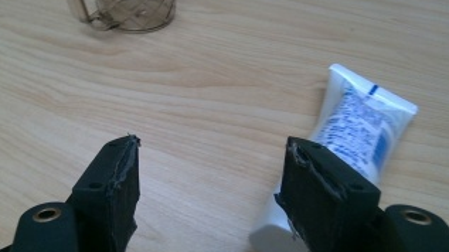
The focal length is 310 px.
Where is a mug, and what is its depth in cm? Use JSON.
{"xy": [135, 3], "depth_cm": 24.8}
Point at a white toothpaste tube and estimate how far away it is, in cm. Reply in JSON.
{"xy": [364, 118], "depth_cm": 16.0}
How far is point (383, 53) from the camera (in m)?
0.260
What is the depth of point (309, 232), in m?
0.084
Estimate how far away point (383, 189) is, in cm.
17.2
